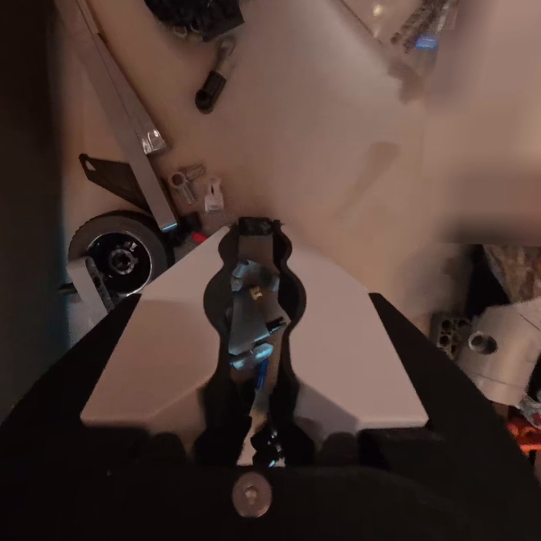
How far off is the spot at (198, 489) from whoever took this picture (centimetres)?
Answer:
5.1 centimeters
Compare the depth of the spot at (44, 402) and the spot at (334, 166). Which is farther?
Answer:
the spot at (334, 166)
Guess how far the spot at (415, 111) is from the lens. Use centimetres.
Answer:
15.0 centimeters
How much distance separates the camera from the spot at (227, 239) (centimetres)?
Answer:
12.3 centimeters
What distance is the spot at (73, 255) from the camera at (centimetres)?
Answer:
13.9 centimeters
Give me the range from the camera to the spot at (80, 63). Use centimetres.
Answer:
13.4 centimeters
